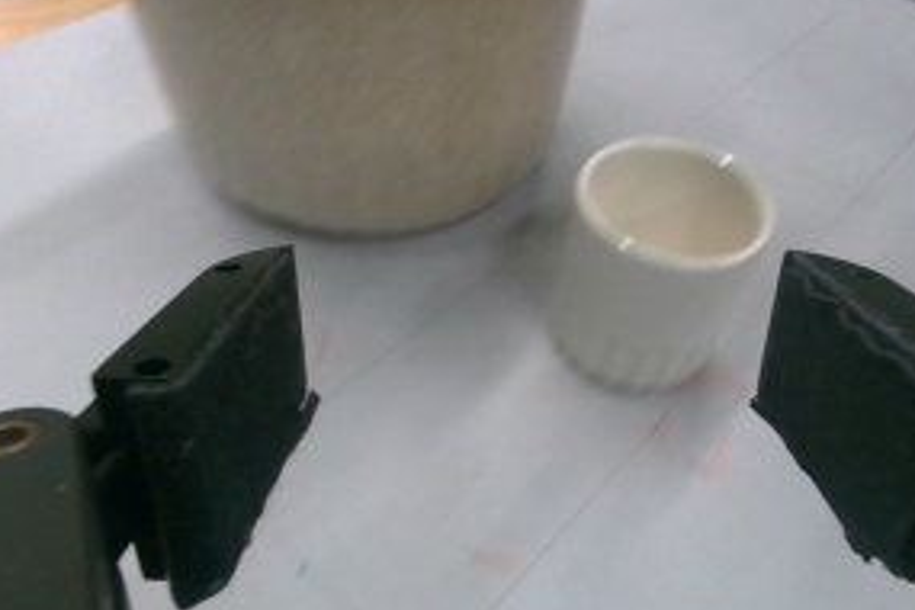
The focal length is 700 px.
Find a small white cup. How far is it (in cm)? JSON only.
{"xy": [669, 229], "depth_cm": 26.1}
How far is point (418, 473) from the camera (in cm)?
23.2
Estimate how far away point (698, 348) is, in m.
0.240
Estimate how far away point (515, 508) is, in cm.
22.7
